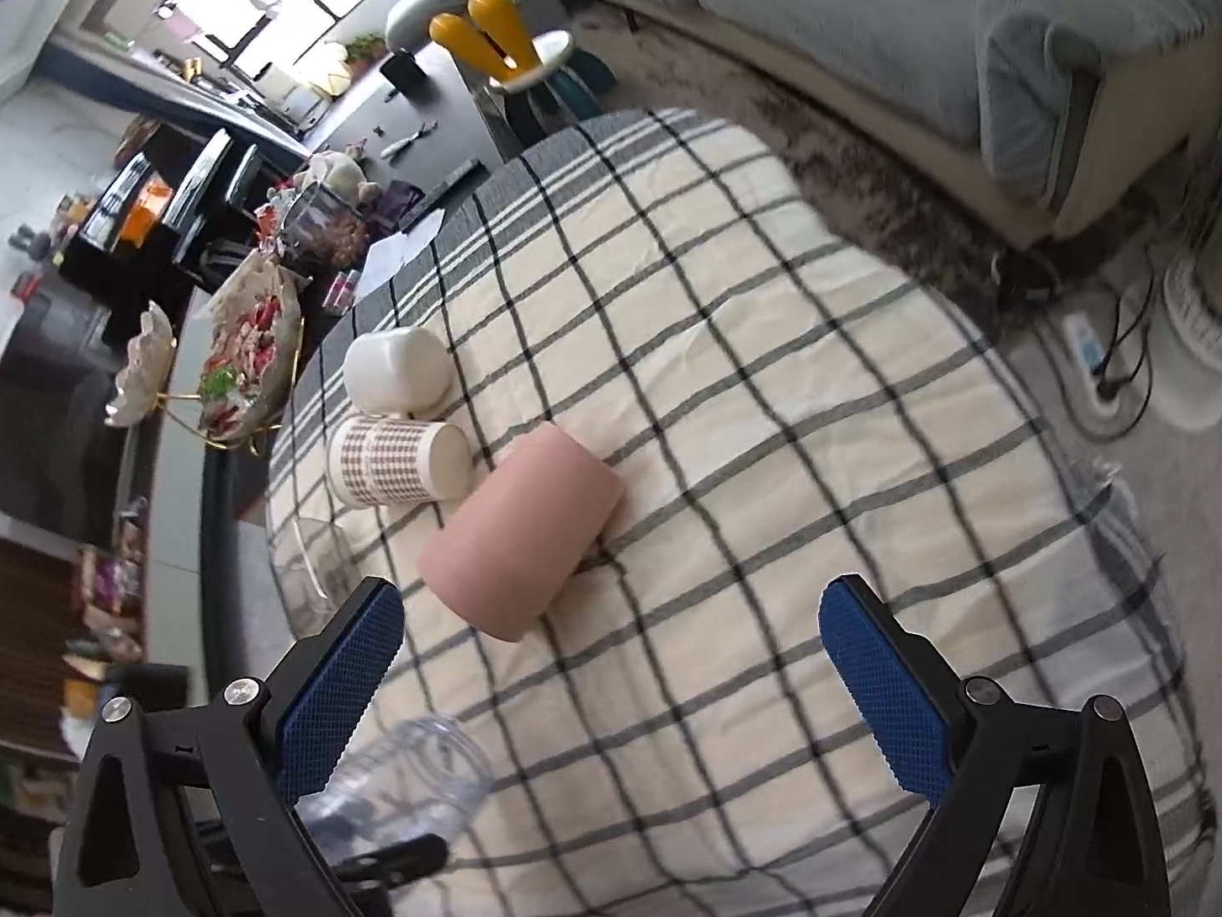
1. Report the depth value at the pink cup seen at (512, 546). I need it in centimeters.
25 cm
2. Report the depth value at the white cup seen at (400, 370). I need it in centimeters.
35 cm
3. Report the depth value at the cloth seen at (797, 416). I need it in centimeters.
26 cm
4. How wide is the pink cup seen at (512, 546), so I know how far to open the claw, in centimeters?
6 cm
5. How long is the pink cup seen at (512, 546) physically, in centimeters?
10 cm
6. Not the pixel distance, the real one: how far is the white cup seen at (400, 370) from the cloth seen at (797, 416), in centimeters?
27 cm
